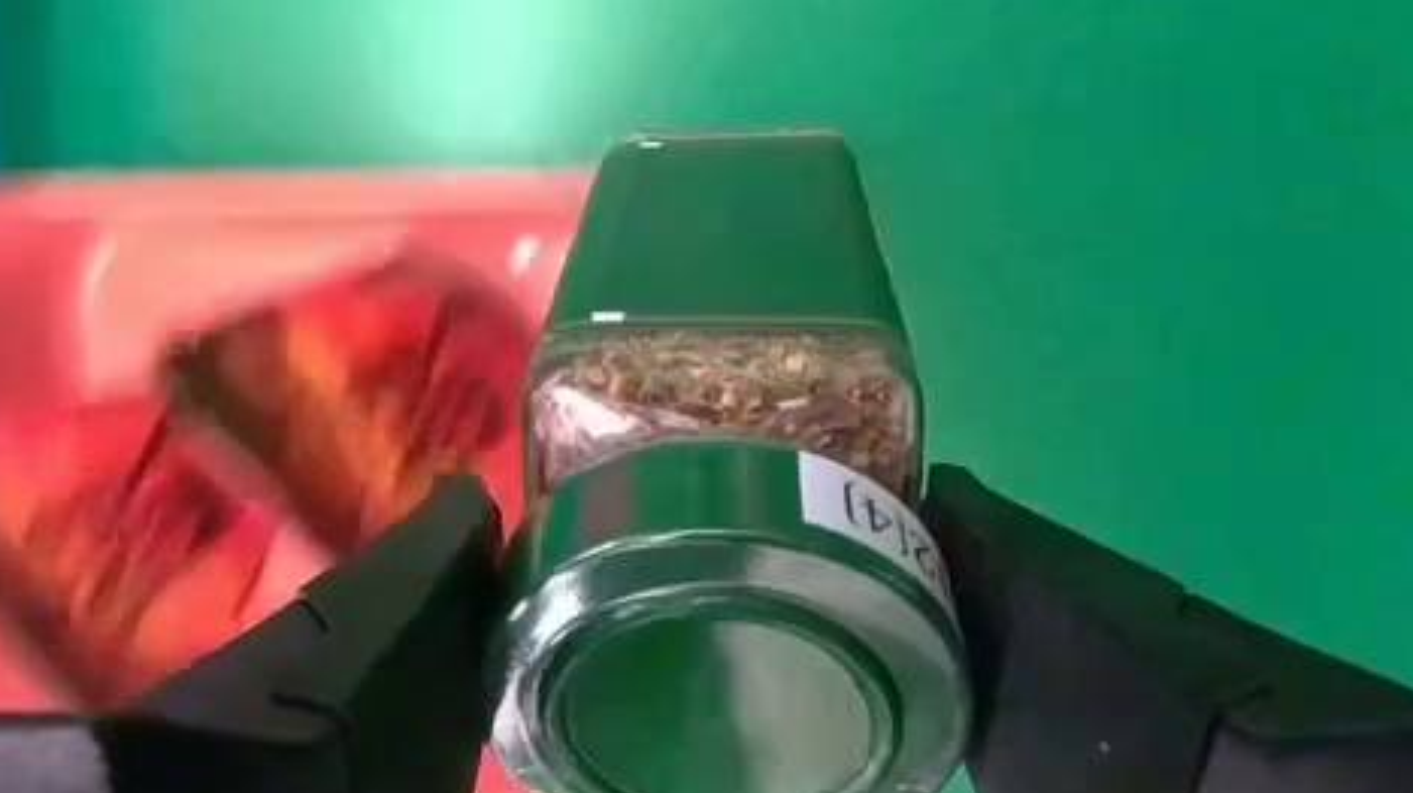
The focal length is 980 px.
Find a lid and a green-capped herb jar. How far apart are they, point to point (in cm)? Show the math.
Lid: pixel (727, 234), depth ~ 11.8 cm
Green-capped herb jar: pixel (733, 715), depth ~ 8.4 cm
Offset in the image plane ~ 4.5 cm
Depth offset = 11.8 - 8.4 = 3.4 cm
Straight-line distance = sqrt(offset in the image plane**2 + depth offset**2) = sqrt(4.5**2 + 3.4**2) = 5.6 cm
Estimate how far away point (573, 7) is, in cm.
25.2
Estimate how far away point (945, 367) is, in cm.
26.9
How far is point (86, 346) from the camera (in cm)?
26.6
